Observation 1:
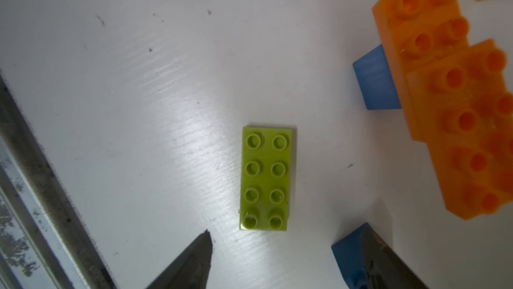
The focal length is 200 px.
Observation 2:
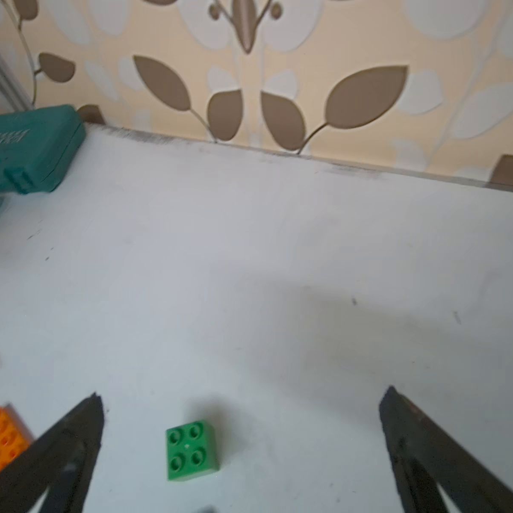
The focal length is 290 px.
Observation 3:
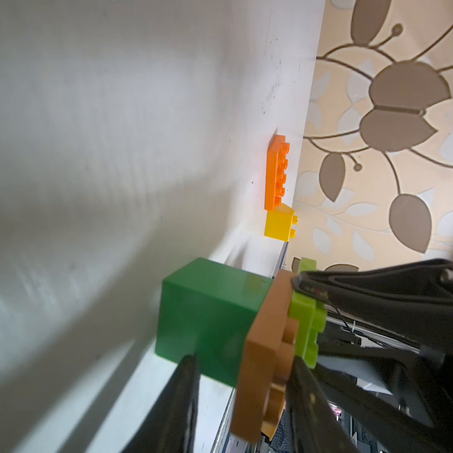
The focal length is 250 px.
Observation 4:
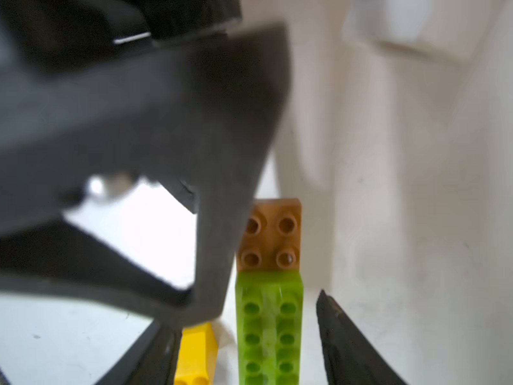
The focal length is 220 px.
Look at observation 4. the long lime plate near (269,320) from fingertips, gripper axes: 10 millimetres to the right; 7 millimetres down; 2 millimetres forward
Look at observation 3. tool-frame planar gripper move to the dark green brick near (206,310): 14 millimetres to the left; 19 millimetres up
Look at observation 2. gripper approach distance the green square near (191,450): 81 millimetres
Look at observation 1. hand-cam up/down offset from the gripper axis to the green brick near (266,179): 9 millimetres up
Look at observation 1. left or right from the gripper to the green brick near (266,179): Left
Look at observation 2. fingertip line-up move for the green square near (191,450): 37 millimetres to the left; 153 millimetres down
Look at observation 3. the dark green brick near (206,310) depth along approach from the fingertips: 9 millimetres
